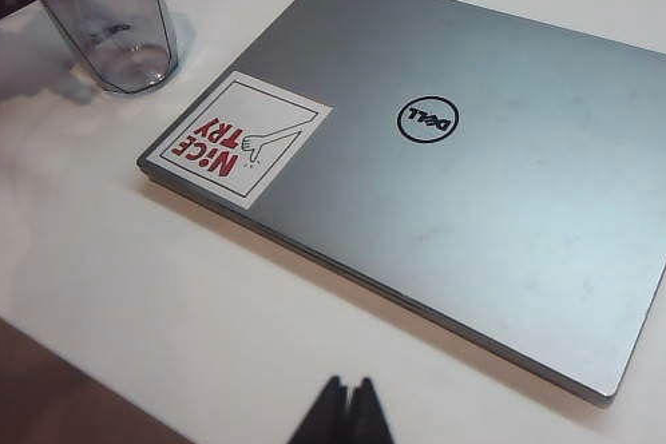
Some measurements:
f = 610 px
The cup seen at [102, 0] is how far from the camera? 0.407 m.
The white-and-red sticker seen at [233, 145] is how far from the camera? 0.404 m.
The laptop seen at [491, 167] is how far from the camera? 0.365 m.
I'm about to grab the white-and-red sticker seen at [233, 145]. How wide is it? 0.090 m.
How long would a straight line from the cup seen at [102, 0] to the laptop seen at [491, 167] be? 0.280 m.
